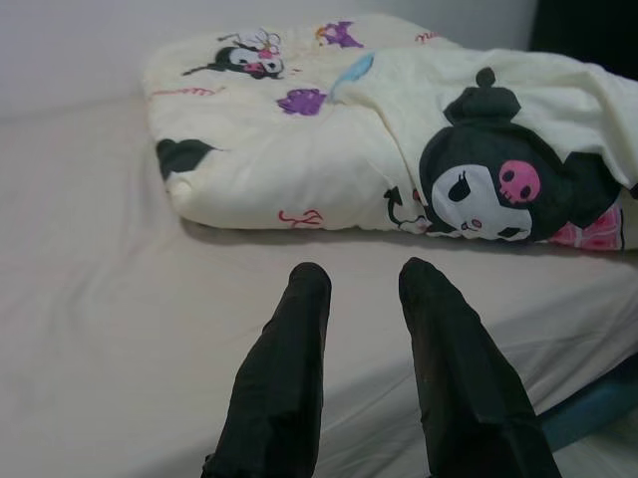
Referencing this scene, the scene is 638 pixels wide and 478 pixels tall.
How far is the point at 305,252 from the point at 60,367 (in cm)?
24.9

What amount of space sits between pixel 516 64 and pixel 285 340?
431mm

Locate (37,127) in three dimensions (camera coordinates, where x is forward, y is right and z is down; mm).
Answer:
(836, -591, -232)

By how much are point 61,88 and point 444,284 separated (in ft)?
3.454

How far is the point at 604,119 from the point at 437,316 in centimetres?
37.1

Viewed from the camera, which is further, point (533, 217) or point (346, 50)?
point (346, 50)

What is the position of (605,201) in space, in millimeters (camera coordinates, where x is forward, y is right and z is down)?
(369, 258, -35)

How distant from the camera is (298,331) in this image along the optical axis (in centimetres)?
7.5

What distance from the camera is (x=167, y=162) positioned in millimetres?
543

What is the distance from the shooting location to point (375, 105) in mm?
423

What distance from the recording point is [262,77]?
0.801 m

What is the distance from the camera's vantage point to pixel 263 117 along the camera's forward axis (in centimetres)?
61.9

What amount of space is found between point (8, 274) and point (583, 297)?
617mm

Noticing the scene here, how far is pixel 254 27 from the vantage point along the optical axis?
3.082ft

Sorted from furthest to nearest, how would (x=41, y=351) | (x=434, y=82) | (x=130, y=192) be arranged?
(x=130, y=192) > (x=434, y=82) > (x=41, y=351)

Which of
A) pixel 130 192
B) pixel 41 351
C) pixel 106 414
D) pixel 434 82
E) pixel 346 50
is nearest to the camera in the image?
pixel 106 414

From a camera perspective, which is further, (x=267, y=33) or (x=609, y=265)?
(x=267, y=33)

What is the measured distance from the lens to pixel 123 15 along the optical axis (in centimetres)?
84.9

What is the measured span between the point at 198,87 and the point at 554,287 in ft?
2.219

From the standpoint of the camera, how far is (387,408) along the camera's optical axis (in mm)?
353

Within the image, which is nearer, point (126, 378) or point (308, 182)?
point (126, 378)

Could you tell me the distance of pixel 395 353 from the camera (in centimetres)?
34.8

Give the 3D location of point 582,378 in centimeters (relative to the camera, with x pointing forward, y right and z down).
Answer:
(45.6, 29.3, 15.7)
